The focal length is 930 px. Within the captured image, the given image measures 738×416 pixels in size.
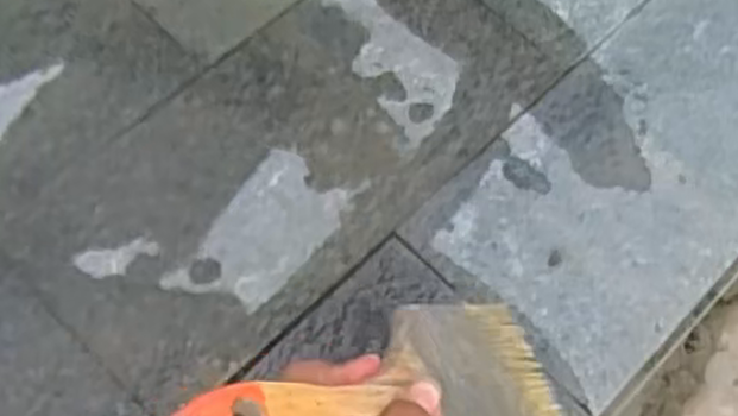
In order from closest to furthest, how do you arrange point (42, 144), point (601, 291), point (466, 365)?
point (466, 365) → point (601, 291) → point (42, 144)

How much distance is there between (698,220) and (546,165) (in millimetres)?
94

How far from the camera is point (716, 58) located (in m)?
0.559

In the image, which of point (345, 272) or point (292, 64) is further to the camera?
point (292, 64)

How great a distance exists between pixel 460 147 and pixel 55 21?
0.830 feet

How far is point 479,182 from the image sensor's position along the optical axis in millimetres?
534

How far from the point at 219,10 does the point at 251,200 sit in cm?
13.0

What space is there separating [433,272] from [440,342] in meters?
0.078

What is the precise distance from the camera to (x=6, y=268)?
0.528 m

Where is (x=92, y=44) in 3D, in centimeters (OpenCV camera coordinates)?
(-16.1, -9.7, 58.1)

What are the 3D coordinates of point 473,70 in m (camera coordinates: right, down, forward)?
(0.064, -0.084, 0.562)

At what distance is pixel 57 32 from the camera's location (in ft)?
1.917

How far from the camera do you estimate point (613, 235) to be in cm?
51.7

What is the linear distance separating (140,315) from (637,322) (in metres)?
0.266

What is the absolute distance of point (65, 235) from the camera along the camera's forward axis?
0.533 m

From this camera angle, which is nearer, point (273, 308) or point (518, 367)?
point (518, 367)

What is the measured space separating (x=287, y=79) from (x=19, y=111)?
0.491 feet

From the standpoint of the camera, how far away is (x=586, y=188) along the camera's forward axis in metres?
0.529

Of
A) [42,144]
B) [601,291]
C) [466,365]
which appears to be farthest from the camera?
[42,144]

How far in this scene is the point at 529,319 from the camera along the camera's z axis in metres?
0.499

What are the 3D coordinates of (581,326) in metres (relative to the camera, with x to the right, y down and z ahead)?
(0.116, 0.065, 0.497)

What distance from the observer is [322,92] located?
0.563 metres
